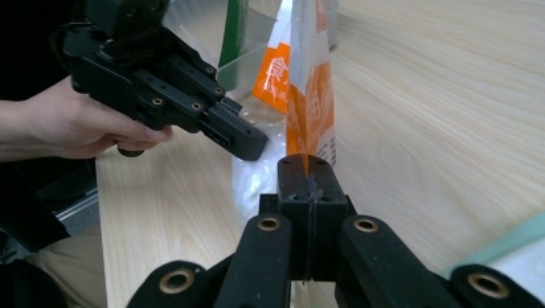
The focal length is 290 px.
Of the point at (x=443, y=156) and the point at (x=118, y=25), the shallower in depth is the point at (x=118, y=25).
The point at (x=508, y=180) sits 196mm from the camera.
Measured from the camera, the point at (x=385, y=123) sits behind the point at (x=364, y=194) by 42mm.
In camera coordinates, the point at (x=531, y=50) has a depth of 273mm.
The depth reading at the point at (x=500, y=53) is 281mm.
